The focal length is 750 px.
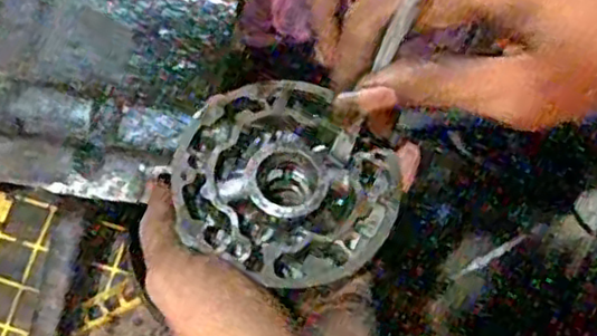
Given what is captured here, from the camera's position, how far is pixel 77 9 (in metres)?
0.41

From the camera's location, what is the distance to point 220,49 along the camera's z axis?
15.86 inches

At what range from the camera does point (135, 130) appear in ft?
1.27

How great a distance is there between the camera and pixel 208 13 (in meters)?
0.40

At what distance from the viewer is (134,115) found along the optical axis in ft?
1.28

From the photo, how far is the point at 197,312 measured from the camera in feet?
0.89

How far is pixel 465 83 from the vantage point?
0.26 m

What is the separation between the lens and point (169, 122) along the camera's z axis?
38.8 centimetres

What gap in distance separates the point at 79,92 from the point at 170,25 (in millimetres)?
60

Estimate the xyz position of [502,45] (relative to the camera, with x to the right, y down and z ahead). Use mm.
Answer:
(69, -42, 256)

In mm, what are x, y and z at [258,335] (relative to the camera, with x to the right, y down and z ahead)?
(-15, 62, 273)

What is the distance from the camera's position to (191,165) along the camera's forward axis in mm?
317

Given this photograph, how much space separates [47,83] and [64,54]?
0.061ft

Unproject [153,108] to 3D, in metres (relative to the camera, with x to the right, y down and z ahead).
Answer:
(-0.077, -0.031, 0.392)
